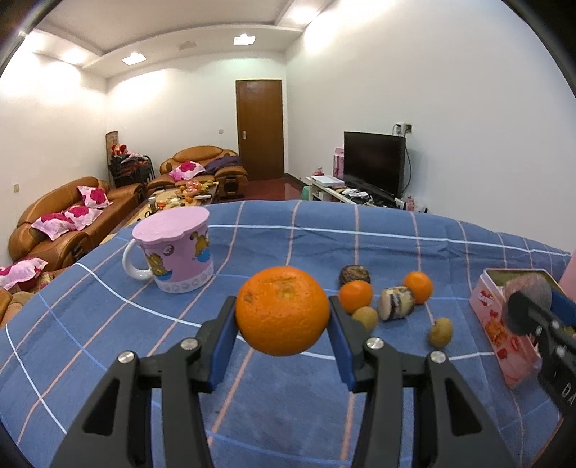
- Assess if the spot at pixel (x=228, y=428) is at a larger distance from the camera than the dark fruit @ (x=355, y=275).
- no
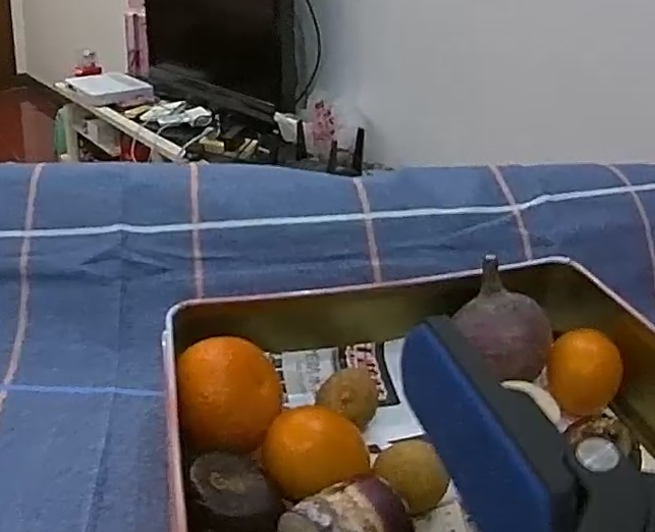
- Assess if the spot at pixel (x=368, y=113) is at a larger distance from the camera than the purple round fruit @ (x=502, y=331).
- yes
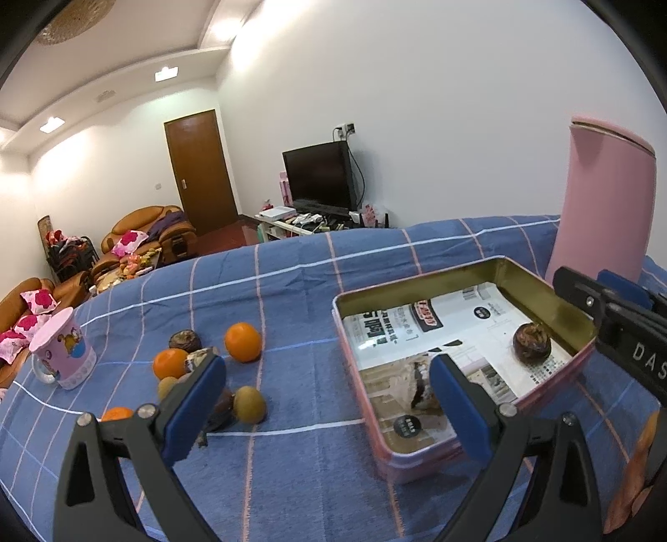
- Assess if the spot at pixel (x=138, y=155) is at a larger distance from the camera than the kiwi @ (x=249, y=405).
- yes
